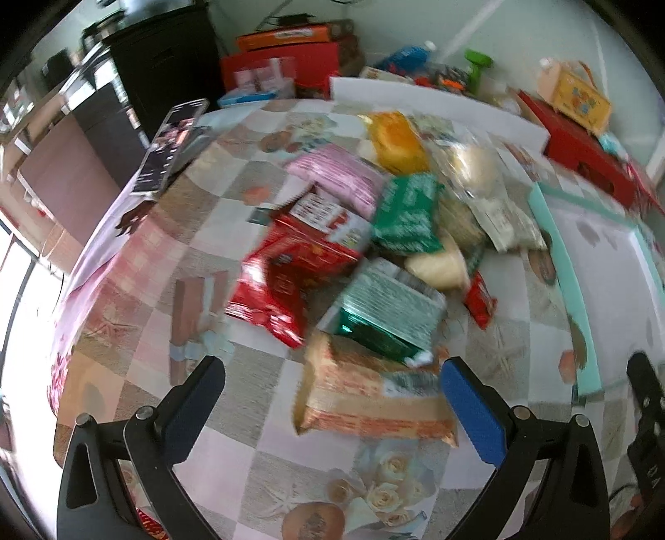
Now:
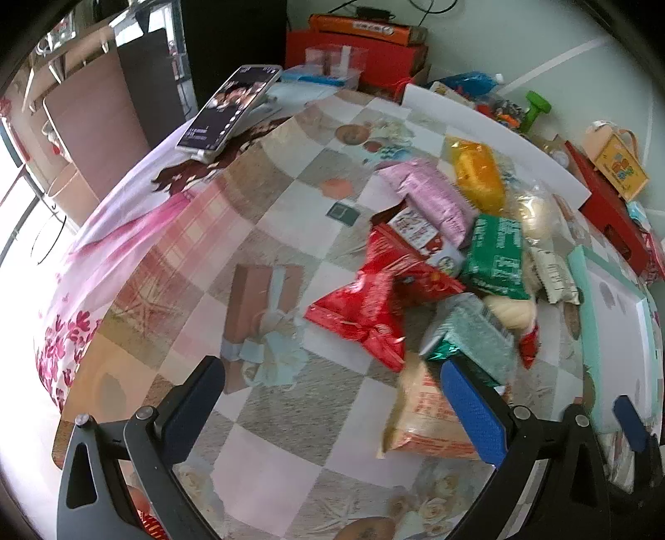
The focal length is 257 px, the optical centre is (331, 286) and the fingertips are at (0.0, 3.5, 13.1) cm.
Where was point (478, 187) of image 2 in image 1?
[393, 154]
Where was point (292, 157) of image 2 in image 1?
[218, 178]
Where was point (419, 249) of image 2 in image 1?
[321, 229]
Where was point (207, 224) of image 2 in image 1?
[149, 253]
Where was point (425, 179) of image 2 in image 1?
[326, 162]
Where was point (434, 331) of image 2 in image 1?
[333, 303]
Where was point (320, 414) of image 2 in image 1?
[247, 398]
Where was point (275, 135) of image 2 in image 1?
[199, 162]
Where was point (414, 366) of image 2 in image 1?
[319, 341]
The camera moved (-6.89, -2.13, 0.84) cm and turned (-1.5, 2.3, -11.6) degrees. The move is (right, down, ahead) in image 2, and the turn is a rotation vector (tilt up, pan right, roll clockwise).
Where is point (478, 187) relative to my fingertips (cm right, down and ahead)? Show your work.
Match in image 1: (393, 154)
Lens distortion: too large to triangulate
Depth by eye: about 20.7 cm
Right of the camera: about 14.4 cm
Down from the camera: about -9.6 cm
From the fingertips = (right, down, depth) - fingertips = (14.4, -9.6, 20.7) - (0.0, 3.5, 13.1) = (14.4, -13.1, 7.6) cm
Between the fingers? no
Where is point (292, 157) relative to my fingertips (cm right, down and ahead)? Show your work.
Match in image 1: (218, 178)
Lens distortion: too large to triangulate
Depth by eye: about 23.0 cm
Right of the camera: about -3.9 cm
Down from the camera: about -12.8 cm
From the fingertips = (right, down, depth) - fingertips = (-3.9, -12.8, 23.0) - (0.0, 3.5, 13.1) = (-3.9, -16.3, 9.9) cm
Between the fingers? no
